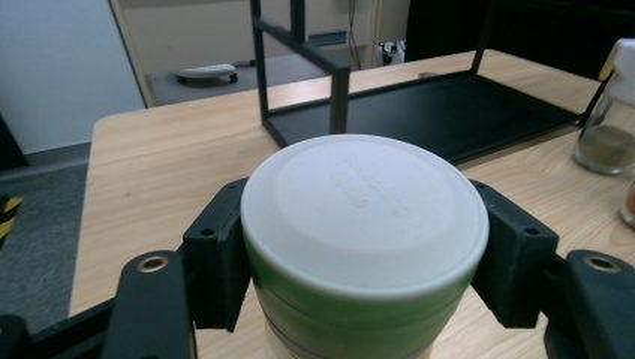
(1) Find a jar and give the pixel.
Solution: (x=363, y=247)
